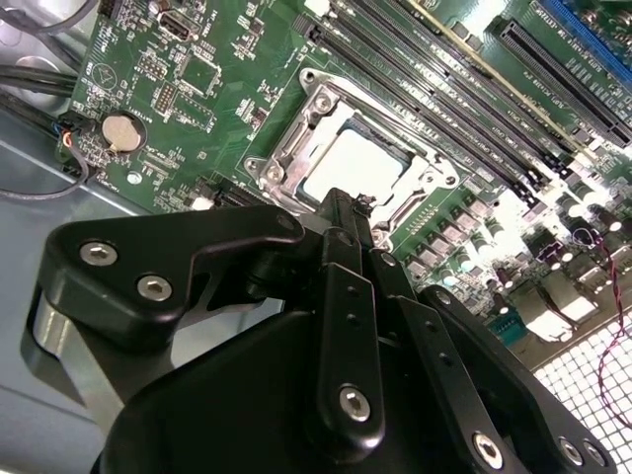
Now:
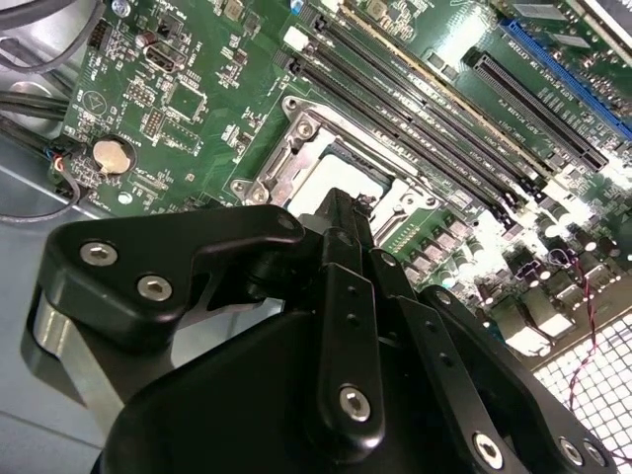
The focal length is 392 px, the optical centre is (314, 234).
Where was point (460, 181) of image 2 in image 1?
[482, 158]
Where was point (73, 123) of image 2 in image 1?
[82, 99]
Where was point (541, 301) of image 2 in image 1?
[562, 285]
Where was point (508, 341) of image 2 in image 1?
[528, 326]
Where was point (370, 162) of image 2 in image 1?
[390, 138]
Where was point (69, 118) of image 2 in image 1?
[78, 93]
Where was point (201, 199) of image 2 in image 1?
[214, 179]
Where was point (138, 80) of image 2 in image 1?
[150, 52]
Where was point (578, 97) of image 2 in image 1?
[606, 68]
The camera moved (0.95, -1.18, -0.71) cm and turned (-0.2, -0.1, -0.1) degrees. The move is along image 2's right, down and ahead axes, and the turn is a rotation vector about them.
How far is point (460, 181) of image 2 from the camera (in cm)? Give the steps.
Match in image 1: (482, 158)
Lens distortion: small
Corrected for the turn = (482, 158) rotated by (0.2, 0.1, 0.1) degrees = (483, 157)
Shift in y = 157 − 181 = -24 px
Pixels from centre = 157 − 234 = -77 px
Depth = (focal length × move down − pixels from centre × move ahead) ÷ shift = (392 × (-1.18) − (-77) × (-0.71)) ÷ (-24) = (-462.56 − 54.67) ÷ (-24) = -517.23 ÷ (-24) = 21.6 cm
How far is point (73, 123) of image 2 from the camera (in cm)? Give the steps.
Match in image 1: (82, 99)
Lens distortion: small
Corrected for the turn = (82, 99) rotated by (0.2, 0.1, 0.1) degrees = (83, 97)
Shift in y = 97 − 123 = -26 px
Pixels from centre = 97 − 234 = -137 px
Depth = (focal length × move down − pixels from centre × move ahead) ÷ shift = (392 × (-1.18) − (-137) × (-0.71)) ÷ (-26) = (-462.56 − 97.27) ÷ (-26) = -559.83 ÷ (-26) = 21.5 cm
